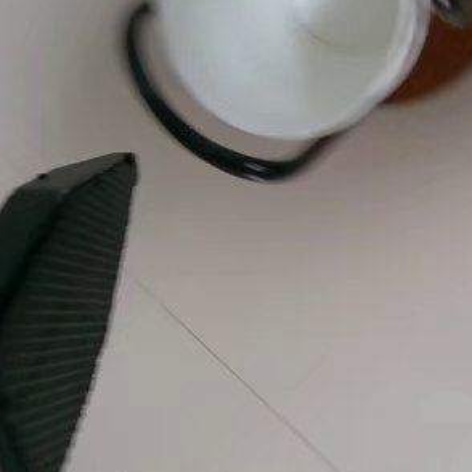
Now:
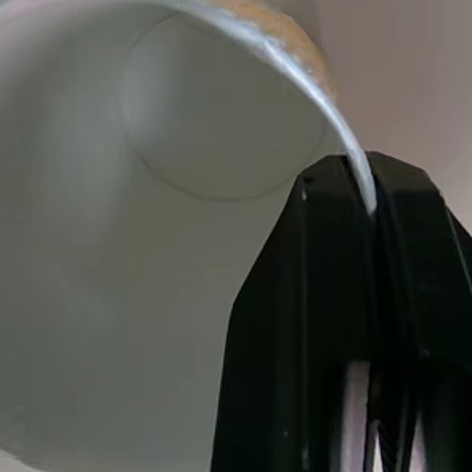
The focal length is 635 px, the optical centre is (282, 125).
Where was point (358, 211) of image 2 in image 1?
on the gripper
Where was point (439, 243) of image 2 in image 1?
on the gripper
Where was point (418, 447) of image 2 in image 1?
on the gripper
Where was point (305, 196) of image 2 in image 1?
on the gripper
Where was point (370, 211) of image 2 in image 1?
on the gripper
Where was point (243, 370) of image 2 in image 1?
on the gripper
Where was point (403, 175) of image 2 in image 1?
on the gripper
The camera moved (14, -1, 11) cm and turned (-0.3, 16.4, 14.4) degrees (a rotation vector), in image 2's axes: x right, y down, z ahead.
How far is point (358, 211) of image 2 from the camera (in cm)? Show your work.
Match in image 1: it moves with the camera, so can't triangulate
Depth by eye ~ 7.3 cm
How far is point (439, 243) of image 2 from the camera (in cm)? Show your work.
Match in image 1: it moves with the camera, so can't triangulate
Depth by eye ~ 6.8 cm
